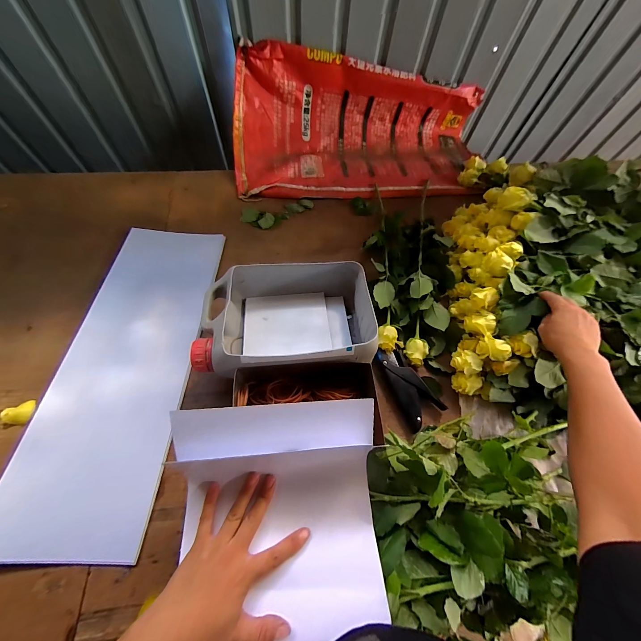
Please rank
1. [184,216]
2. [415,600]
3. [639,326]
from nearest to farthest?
[415,600] < [639,326] < [184,216]

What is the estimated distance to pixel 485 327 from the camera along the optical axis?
0.469 m

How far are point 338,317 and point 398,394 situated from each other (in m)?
0.180

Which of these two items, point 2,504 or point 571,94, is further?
point 571,94

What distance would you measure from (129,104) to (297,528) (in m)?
1.047

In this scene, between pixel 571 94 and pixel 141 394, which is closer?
pixel 141 394

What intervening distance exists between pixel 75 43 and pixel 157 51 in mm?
172

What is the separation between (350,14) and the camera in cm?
64.6

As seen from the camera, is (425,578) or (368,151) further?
(368,151)

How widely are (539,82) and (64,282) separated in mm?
1388

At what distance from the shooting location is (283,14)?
0.622 meters

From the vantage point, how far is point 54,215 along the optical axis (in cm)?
67.1

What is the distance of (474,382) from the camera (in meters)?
0.475

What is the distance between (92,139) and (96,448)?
866mm

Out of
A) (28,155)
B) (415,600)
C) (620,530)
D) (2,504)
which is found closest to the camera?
(620,530)

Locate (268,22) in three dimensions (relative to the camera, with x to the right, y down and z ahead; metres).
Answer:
(-0.118, -0.675, 0.627)

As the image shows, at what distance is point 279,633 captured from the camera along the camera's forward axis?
0.255 metres

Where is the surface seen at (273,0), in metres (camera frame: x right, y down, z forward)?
(-0.102, -0.694, 0.600)

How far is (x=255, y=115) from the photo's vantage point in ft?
2.382

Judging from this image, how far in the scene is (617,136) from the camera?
3.373ft

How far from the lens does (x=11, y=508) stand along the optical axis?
38.5 cm

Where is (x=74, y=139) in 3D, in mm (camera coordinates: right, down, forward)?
(-700, -515, 788)

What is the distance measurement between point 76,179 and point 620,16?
1482 mm
